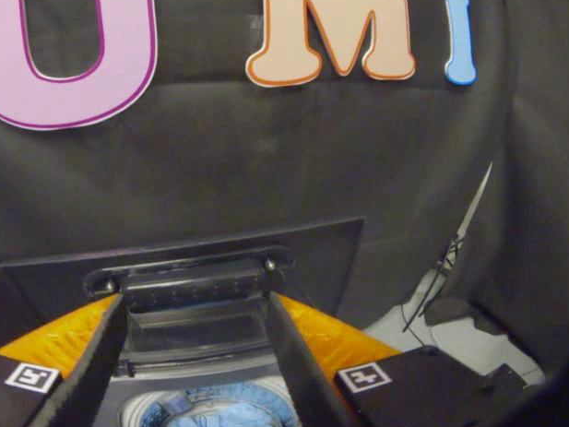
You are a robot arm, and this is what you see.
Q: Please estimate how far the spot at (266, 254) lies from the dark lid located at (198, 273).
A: roughly 63mm
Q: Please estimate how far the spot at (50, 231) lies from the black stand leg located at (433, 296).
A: roughly 1452mm
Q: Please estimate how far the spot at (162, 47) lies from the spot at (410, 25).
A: roughly 409mm
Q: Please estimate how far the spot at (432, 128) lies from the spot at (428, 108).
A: roughly 52mm
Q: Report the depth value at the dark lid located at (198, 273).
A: roughly 251mm
